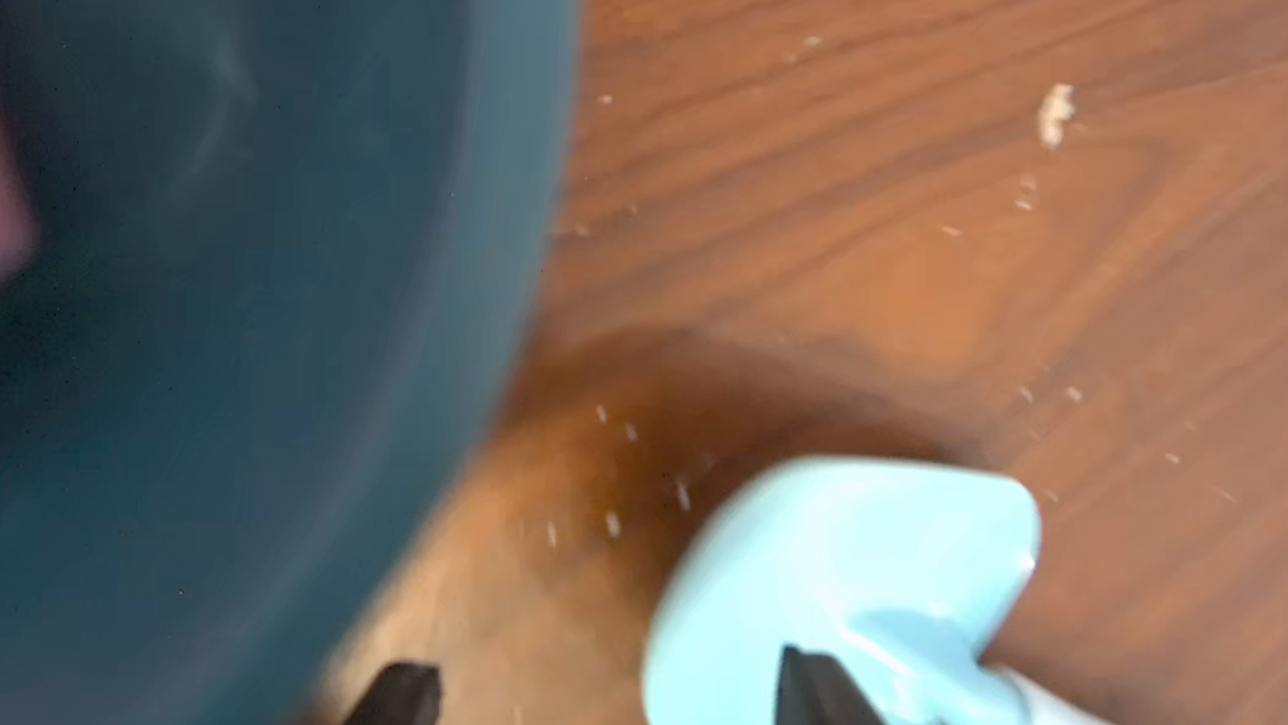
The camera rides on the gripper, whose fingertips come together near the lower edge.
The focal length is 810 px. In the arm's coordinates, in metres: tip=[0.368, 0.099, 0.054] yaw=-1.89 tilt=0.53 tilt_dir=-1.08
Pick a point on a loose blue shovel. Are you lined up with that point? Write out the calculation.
Loose blue shovel: at (833, 594)
Going straight down, the gripper lands at: (502, 569)
Gap right in the picture: about 0.044 m
Gap up in the picture: about 0.000 m
Picture right, in the arm's axes = (cos(yaw), sin(yaw)) = (cos(-1.89), sin(-1.89)) = (-0.314, -0.949)
Picture up, in the arm's axes = (-sin(yaw), cos(yaw)) = (0.949, -0.314)
Move = gap right * picture right + gap up * picture up = 0.044 * (-0.314, -0.949) + 0.000 * (0.949, -0.314) = (-0.014, -0.042) m
Goal = tip + move = (0.368, 0.099) + (-0.014, -0.042) = (0.354, 0.057) m
Distance to move = sqrt((-0.014)^2 + (-0.042)^2) = 0.044 m
Lined up (within 0.02 m)? 0.044 >= 0.02, so no
